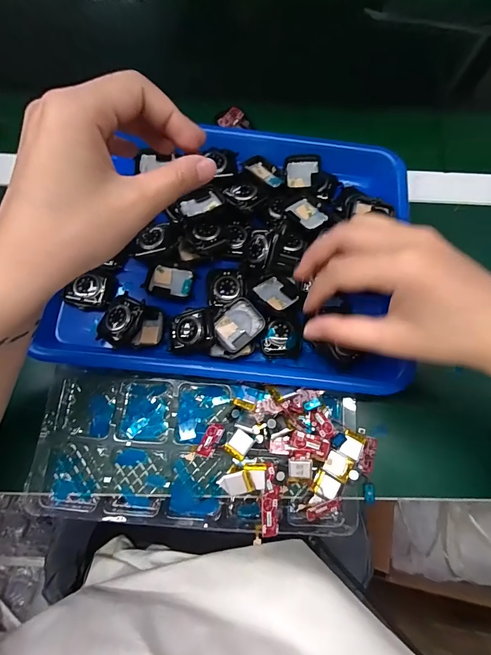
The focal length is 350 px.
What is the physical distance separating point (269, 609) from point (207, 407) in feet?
0.514

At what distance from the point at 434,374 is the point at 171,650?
1.096 feet

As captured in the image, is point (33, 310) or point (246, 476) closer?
point (33, 310)

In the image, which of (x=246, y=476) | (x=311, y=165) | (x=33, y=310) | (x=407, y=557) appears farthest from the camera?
(x=407, y=557)

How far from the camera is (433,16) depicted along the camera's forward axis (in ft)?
2.045

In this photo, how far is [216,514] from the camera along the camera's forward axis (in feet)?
0.935

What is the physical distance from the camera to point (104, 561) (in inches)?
15.30

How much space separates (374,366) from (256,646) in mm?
216

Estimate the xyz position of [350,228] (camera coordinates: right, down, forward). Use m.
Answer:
(0.066, -0.062, 0.220)

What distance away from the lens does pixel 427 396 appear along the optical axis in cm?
38.0

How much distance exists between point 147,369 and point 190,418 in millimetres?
57

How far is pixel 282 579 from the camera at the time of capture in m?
0.289

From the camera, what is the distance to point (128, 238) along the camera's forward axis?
181 millimetres

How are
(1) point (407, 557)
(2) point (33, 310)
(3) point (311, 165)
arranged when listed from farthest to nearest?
(1) point (407, 557) > (3) point (311, 165) > (2) point (33, 310)

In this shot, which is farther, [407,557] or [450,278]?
[407,557]

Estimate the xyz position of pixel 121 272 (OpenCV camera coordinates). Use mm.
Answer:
(-115, -51, 323)

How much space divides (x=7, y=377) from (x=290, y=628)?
0.255 meters

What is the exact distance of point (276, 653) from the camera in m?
0.228

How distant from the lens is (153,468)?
295mm

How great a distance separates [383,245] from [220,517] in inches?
9.39

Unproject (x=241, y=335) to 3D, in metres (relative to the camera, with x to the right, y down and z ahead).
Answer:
(-0.004, 0.007, 0.302)

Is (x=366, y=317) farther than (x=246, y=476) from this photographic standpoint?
No

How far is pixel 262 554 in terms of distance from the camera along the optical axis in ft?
1.045
